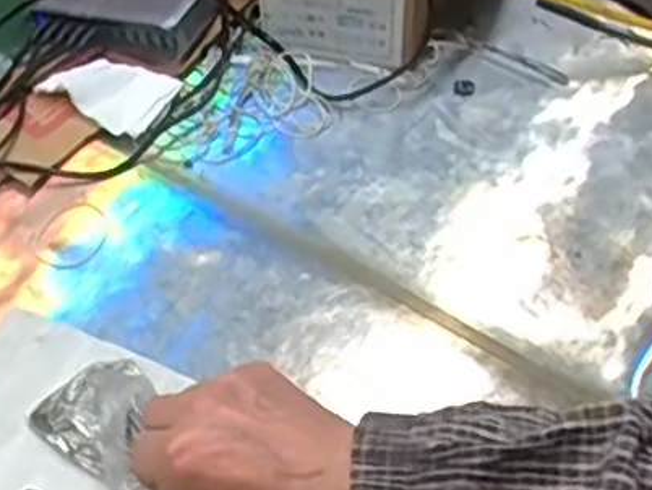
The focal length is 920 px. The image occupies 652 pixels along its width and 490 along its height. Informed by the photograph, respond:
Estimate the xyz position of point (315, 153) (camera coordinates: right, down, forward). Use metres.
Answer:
(-0.008, -0.061, 0.623)

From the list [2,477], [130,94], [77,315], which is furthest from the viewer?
[130,94]

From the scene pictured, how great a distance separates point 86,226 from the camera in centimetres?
54.8

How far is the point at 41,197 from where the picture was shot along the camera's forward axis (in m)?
0.570

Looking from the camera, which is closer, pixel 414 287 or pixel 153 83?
pixel 414 287

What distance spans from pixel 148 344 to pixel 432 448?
7.75 inches

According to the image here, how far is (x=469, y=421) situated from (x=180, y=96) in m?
0.363

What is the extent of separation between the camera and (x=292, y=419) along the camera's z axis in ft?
1.261

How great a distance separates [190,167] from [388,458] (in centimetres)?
30.4

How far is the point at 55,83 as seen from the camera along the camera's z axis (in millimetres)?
611

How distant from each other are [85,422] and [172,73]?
0.983ft

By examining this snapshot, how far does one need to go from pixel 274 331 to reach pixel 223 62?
0.253 metres

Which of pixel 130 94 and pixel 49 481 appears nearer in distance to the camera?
pixel 49 481

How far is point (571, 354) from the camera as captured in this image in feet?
1.671

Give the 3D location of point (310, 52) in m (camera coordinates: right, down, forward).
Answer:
(-0.013, -0.140, 0.682)

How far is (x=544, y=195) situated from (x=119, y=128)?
0.904 ft

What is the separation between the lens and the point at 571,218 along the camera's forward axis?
0.579 meters

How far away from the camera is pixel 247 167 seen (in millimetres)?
614

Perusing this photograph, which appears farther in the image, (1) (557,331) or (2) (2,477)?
(1) (557,331)

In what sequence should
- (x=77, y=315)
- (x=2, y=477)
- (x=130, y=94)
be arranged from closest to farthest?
(x=2, y=477) < (x=77, y=315) < (x=130, y=94)

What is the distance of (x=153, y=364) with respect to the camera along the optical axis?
48.8cm

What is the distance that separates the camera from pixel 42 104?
1.995ft

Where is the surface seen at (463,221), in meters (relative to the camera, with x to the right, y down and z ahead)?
(0.082, -0.014, 0.572)
